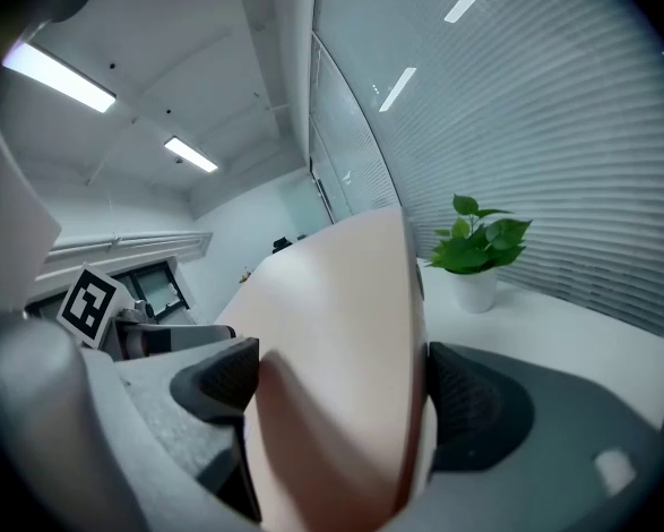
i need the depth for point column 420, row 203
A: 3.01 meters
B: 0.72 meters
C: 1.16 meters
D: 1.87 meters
B: 0.72 meters
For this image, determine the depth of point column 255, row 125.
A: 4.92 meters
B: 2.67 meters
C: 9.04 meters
B: 2.67 meters
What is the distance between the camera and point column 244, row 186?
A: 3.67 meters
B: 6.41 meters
A: 3.67 meters
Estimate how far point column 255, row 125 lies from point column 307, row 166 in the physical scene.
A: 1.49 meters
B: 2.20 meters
A: 1.49 meters
